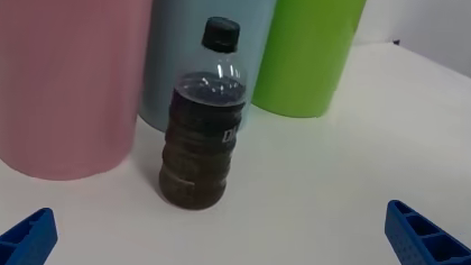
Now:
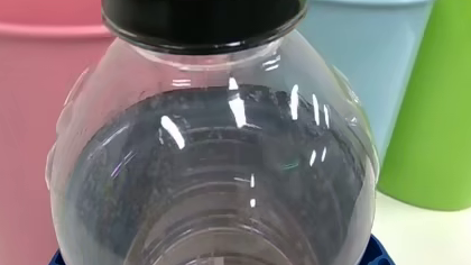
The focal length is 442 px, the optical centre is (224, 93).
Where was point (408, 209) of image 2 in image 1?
[277, 117]
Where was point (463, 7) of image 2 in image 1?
out of view
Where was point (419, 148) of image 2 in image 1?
[283, 73]
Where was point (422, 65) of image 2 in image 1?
[283, 15]
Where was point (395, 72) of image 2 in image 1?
[260, 9]
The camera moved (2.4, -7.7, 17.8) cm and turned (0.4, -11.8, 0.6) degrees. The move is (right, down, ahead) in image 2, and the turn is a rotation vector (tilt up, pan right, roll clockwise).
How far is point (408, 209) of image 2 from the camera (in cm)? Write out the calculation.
Match in image 1: (277, 117)
Lens distortion: small
Without the rotation = (277, 117) rotated by (-0.4, 11.8, -0.6) degrees = (373, 120)
Disparity in y = 120 - 209 = -89 px
Pixels from centre = 120 - 93 = 27 px
Depth = (focal length * move down - pixels from centre * move ahead) / disparity = (442 * (-7.7) - 27 * 17.8) / (-89) = (-3403.4 - 480.6) / (-89) = -3884 / (-89) = 43.6 cm
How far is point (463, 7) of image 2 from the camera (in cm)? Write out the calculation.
Match in image 1: out of view, so can't triangulate
Estimated depth: about 34.4 cm
